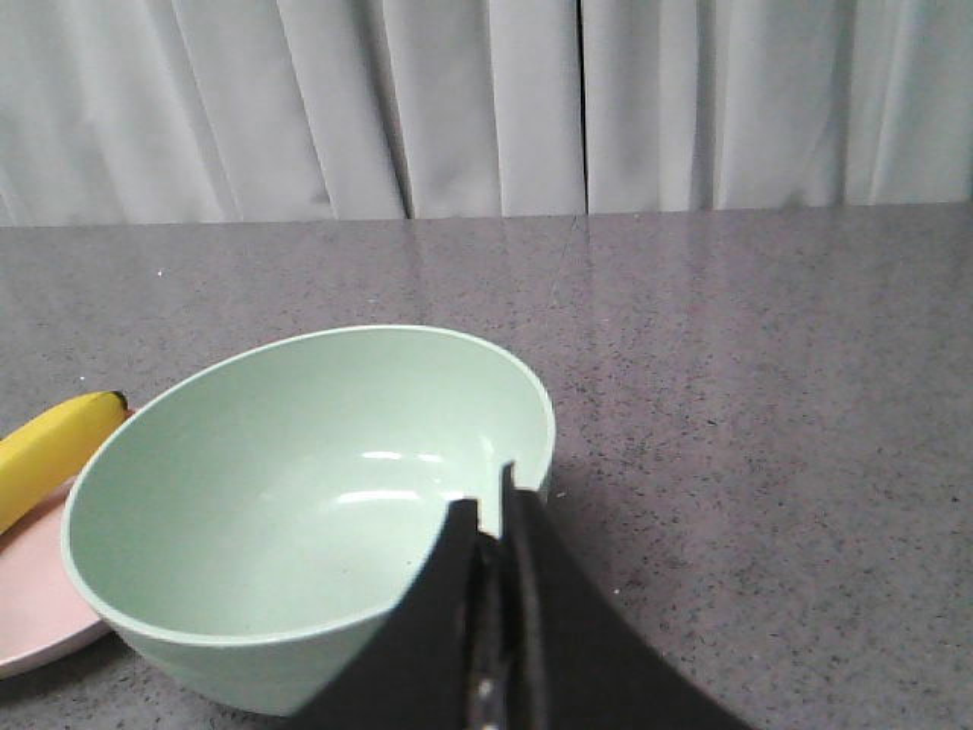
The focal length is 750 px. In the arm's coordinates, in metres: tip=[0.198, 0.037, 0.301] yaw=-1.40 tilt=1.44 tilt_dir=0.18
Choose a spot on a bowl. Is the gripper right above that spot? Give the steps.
Bowl: pixel (288, 485)
Going straight down, the gripper lands: below the picture
Gap right in the picture ~ -0.128 m
Gap up in the picture ~ 0.229 m
Picture right, in the arm's axes = (cos(yaw), sin(yaw)) = (cos(-1.40), sin(-1.40)) = (0.170, -0.985)
Picture up, in the arm's axes = (-sin(yaw), cos(yaw)) = (0.985, 0.170)
Move = gap right * picture right + gap up * picture up = -0.128 * (0.170, -0.985) + 0.229 * (0.985, 0.170) = (0.204, 0.165) m
Target = tip + move = (0.198, 0.037) + (0.204, 0.165) = (0.402, 0.202) m
Distance to move = sqrt(0.204**2 + 0.165**2) = 0.262 m
Lined up (within 0.02 m)? 0.262 >= 0.02, so no
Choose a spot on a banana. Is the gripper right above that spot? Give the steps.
Banana: pixel (55, 447)
Going straight down, the gripper lands: below the picture
Gap right in the picture ~ -0.273 m
Gap up in the picture ~ 0.274 m
Picture right, in the arm's axes = (cos(yaw), sin(yaw)) = (cos(-1.40), sin(-1.40)) = (0.170, -0.985)
Picture up, in the arm's axes = (-sin(yaw), cos(yaw)) = (0.985, 0.170)
Move = gap right * picture right + gap up * picture up = -0.273 * (0.170, -0.985) + 0.274 * (0.985, 0.170) = (0.223, 0.315) m
Target = tip + move = (0.198, 0.037) + (0.223, 0.315) = (0.421, 0.352) m
Distance to move = sqrt(0.223**2 + 0.315**2) = 0.386 m
Lined up (within 0.02 m)? 0.386 >= 0.02, so no
